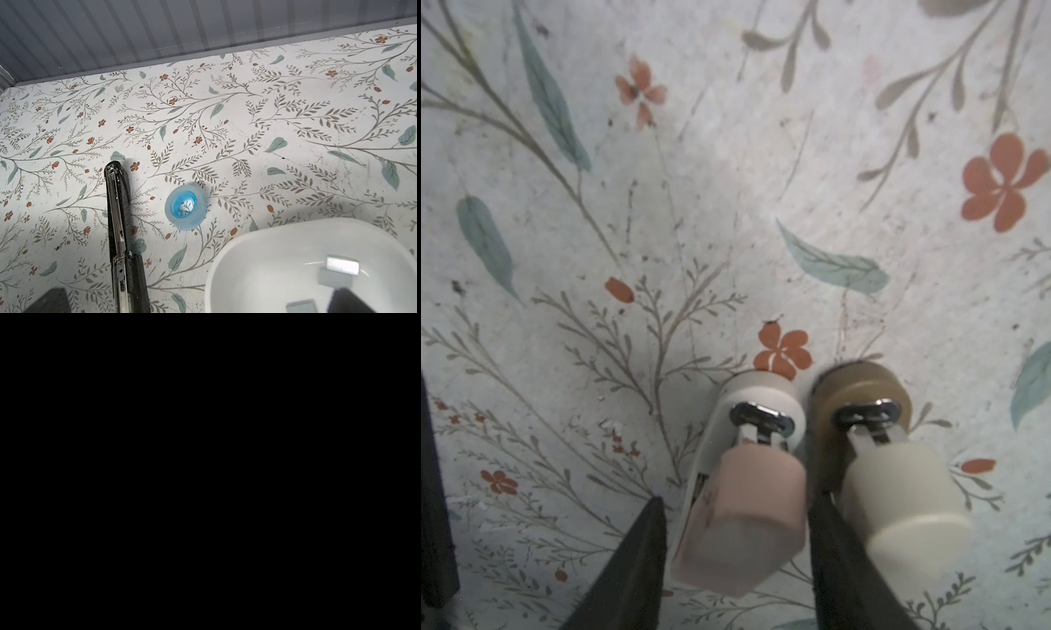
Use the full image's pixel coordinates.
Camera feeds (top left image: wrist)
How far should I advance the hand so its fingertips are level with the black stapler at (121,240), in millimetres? The along-axis distance from the fingertips to the black stapler at (121,240) works out to 187 mm.
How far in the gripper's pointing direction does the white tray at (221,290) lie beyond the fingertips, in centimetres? Depth-wise, along the approach, the white tray at (221,290) lies in front of the fingers by 9.9 cm.
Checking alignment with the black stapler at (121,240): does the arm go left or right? To line up with the black stapler at (121,240), the gripper must shift left.
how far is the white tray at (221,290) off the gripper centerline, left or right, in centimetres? The left/right displacement of the white tray at (221,290) relative to the tool tip is 2.2 cm to the right.
